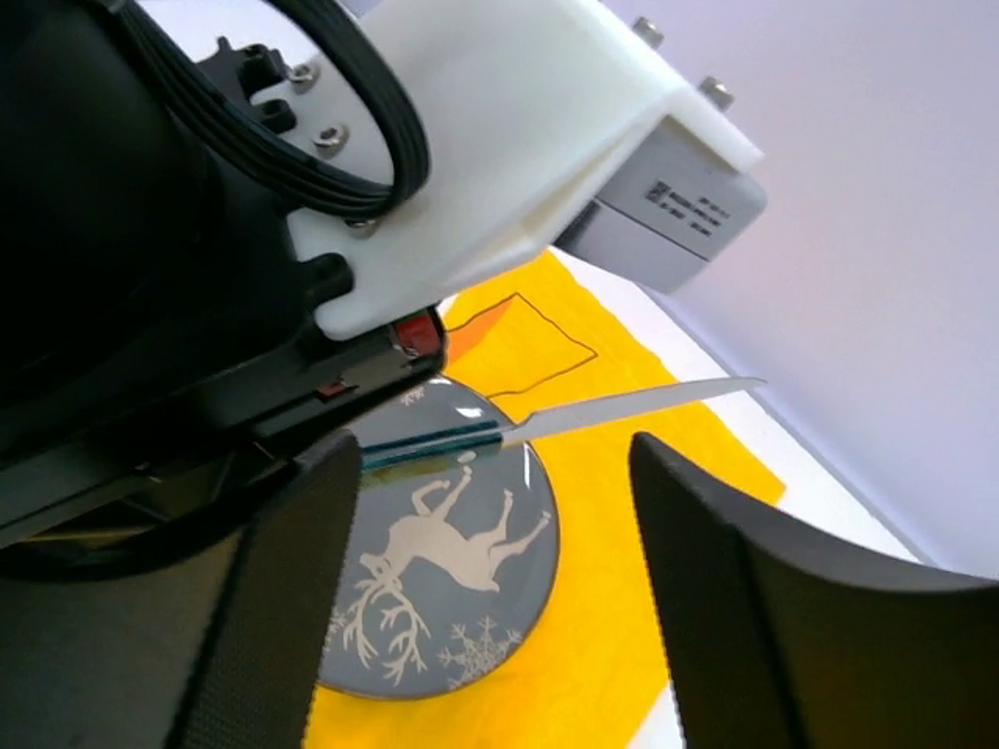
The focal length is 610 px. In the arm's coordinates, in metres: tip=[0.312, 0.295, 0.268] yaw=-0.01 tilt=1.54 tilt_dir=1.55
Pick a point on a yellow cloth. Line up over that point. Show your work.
Yellow cloth: at (536, 344)
Going straight down, the gripper lands at: (490, 447)
Error right in the image ≈ 0.122 m
Error up in the image ≈ 0.261 m
Image right, in the arm's axes = (cos(yaw), sin(yaw)) = (cos(-0.01), sin(-0.01)) = (1.000, -0.010)
Image up, in the arm's axes = (-sin(yaw), cos(yaw)) = (0.010, 1.000)
Move = error right × image right + error up × image up = 0.122 × (1.000, -0.010) + 0.261 × (0.010, 1.000) = (0.125, 0.260) m
Goal = tip + move = (0.312, 0.295) + (0.125, 0.260) = (0.437, 0.555) m
Length of the move = √(0.125² + 0.260²) = 0.288 m
Lined up before moving (within 0.02 m)? 0.288 ≥ 0.02, so no
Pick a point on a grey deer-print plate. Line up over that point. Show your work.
Grey deer-print plate: at (453, 550)
Going straight down, the gripper lands at: (490, 447)
Error right in the image ≈ 0.061 m (measured in the arm's xy plane; from this camera angle, the point appears left of the landing spot)
Error up in the image ≈ 0.074 m (measured in the arm's xy plane; from this camera angle, the point appears below the landing spot)
Image right, in the arm's axes = (cos(yaw), sin(yaw)) = (cos(-0.01), sin(-0.01)) = (1.000, -0.010)
Image up, in the arm's axes = (-sin(yaw), cos(yaw)) = (0.010, 1.000)
Move = error right × image right + error up × image up = 0.061 × (1.000, -0.010) + 0.074 × (0.010, 1.000) = (0.062, 0.073) m
Goal = tip + move = (0.312, 0.295) + (0.062, 0.073) = (0.374, 0.368) m
Length of the move = √(0.062² + 0.073²) = 0.096 m
Lined up before moving (within 0.02 m)? 0.096 ≥ 0.02, so no
